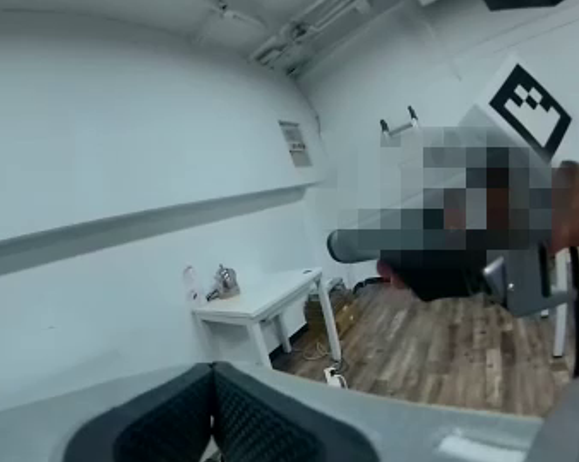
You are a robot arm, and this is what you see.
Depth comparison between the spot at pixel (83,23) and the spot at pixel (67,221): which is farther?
the spot at pixel (83,23)
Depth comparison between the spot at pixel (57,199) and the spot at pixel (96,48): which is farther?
the spot at pixel (96,48)
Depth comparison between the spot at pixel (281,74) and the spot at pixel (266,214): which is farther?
the spot at pixel (281,74)
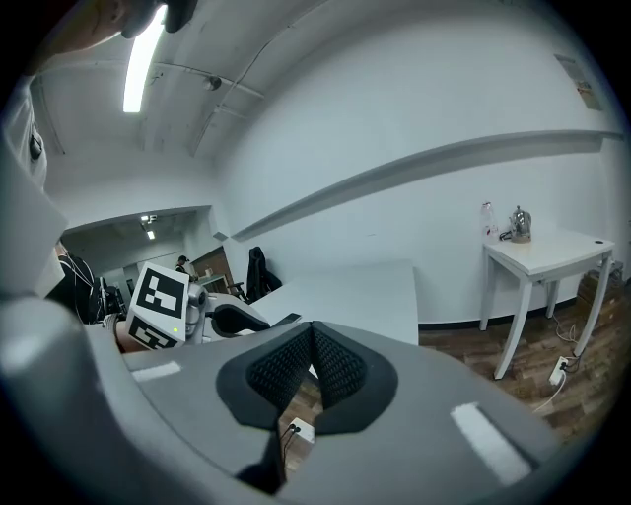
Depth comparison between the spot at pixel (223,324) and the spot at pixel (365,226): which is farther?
the spot at pixel (365,226)
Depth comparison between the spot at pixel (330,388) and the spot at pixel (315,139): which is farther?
the spot at pixel (315,139)
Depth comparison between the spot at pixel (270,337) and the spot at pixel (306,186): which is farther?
the spot at pixel (306,186)
